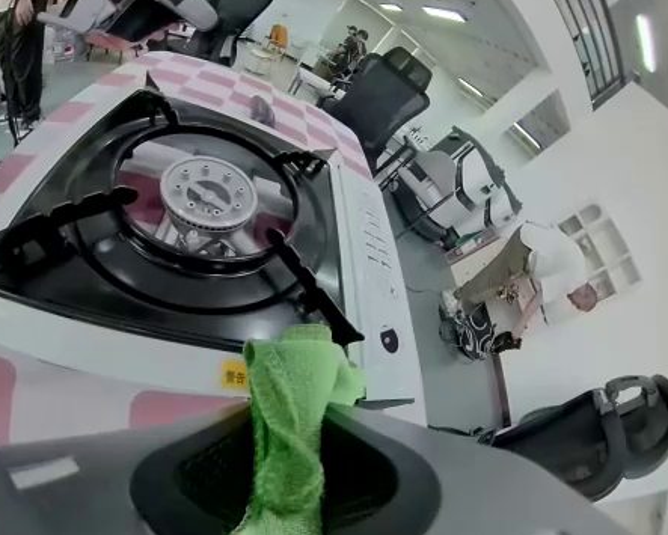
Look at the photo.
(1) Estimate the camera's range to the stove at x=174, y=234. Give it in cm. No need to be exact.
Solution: 11
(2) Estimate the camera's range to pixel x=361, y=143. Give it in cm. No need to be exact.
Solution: 156
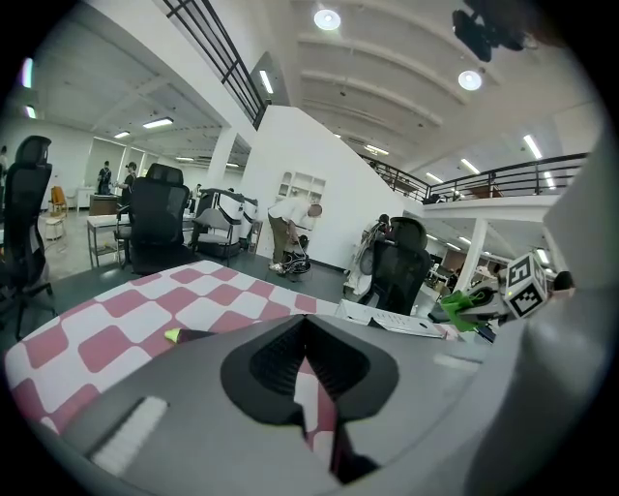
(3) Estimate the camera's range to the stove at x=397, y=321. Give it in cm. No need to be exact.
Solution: 26
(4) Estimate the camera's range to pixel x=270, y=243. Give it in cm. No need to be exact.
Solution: 286
